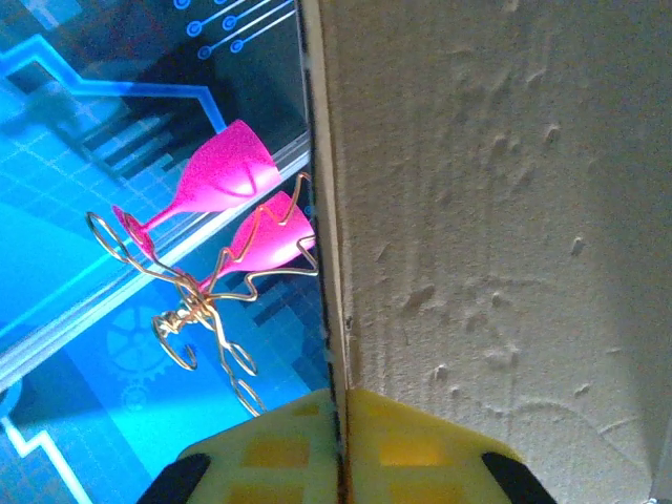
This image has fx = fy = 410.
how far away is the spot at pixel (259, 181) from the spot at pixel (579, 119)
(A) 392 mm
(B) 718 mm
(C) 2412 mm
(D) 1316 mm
(A)
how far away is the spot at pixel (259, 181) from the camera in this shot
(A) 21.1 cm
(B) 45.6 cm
(B)
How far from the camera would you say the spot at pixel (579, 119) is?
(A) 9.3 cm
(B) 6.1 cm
(A)
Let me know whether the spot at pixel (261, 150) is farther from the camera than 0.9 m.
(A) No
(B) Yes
(A)
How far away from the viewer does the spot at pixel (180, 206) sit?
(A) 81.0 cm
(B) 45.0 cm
(B)
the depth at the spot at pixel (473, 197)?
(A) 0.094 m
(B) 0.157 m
(A)
